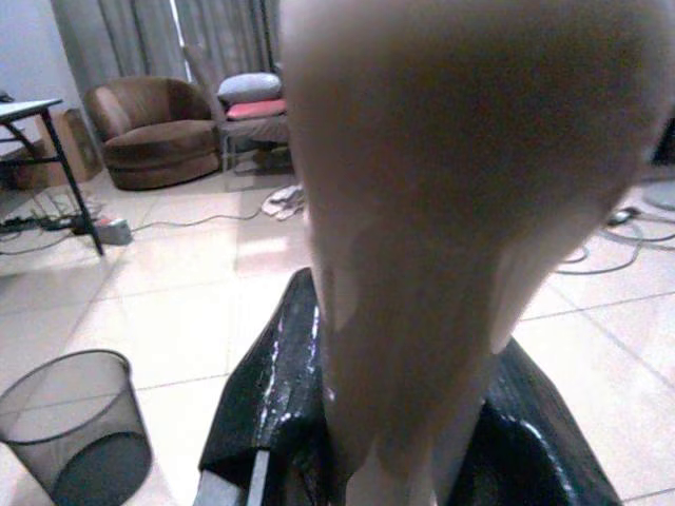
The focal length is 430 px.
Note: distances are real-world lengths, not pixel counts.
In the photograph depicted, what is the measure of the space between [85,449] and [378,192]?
925mm

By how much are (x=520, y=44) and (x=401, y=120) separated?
0.02m

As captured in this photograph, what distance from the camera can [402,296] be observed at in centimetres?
6.1

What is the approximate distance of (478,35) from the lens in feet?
0.16

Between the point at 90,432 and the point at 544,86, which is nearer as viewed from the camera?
the point at 544,86

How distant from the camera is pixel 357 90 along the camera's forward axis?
2.10 inches

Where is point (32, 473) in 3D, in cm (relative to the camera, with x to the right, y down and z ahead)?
(-55.0, 39.6, 77.1)

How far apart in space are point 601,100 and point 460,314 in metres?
0.03

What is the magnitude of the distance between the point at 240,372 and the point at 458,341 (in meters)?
0.04

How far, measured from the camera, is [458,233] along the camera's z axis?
55 mm

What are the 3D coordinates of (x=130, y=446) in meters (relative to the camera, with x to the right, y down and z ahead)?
(-0.411, 0.380, 0.840)

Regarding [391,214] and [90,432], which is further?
[90,432]

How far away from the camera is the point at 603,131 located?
5.4 cm

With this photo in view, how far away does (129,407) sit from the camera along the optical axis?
83.6 cm

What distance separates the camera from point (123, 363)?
0.87 meters

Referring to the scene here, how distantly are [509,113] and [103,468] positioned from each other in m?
0.98

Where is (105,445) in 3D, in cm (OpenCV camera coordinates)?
(-43.1, 35.6, 79.1)

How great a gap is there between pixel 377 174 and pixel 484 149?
14mm

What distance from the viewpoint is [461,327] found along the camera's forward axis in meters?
0.06

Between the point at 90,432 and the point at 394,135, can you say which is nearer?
the point at 394,135

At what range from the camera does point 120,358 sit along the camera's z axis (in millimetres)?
877
